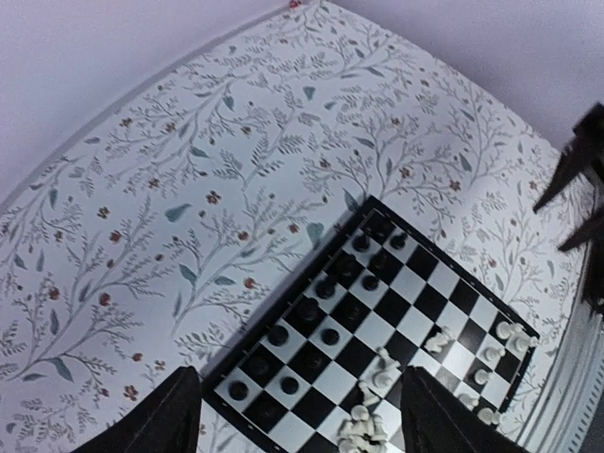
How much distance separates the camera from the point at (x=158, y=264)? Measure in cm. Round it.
Roughly 33 cm.
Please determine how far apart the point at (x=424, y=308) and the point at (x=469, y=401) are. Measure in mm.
I'd say 117 mm.
